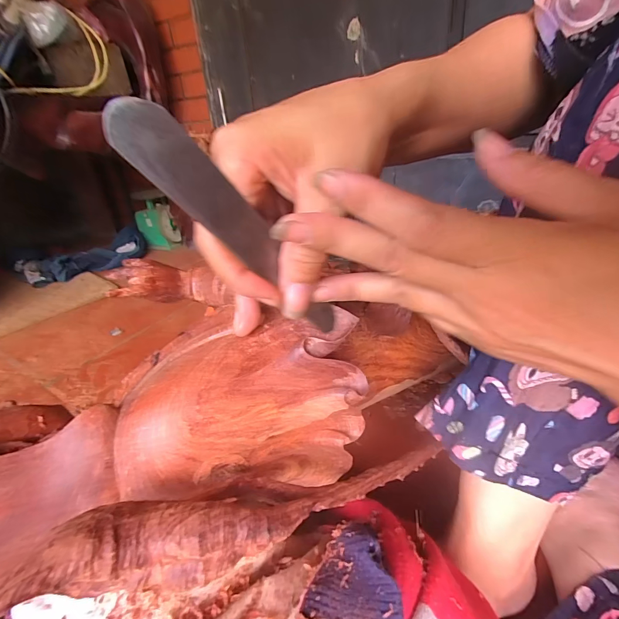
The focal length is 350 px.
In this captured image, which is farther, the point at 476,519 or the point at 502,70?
the point at 476,519

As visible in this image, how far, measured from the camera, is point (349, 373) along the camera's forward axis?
0.196m

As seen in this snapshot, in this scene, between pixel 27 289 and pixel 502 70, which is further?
pixel 27 289

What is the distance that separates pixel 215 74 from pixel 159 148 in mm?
1106

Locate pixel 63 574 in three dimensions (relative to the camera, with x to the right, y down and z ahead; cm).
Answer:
(-7.0, 7.5, 10.0)

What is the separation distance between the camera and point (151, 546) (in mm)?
117

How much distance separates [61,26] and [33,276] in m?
0.649

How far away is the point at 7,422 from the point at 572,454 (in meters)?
0.297

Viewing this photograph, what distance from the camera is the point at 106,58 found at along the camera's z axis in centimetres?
94.0

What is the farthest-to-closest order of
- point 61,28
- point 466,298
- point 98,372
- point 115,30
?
point 115,30 → point 61,28 → point 98,372 → point 466,298

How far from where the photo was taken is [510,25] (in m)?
0.250

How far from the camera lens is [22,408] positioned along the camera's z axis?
161mm

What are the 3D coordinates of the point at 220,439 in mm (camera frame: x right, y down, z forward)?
(-40, 59, 160)

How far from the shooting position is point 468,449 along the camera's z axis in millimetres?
207

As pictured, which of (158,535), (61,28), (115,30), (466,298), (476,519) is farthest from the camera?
(115,30)

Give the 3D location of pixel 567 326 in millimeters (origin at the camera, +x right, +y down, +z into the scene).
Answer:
(99, 6, 135)

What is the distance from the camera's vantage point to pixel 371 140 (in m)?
0.151

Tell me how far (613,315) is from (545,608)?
0.936ft

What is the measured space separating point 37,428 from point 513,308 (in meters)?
0.210

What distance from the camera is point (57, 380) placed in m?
0.634

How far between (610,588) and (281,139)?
1.253 feet

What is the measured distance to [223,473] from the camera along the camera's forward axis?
0.159 m
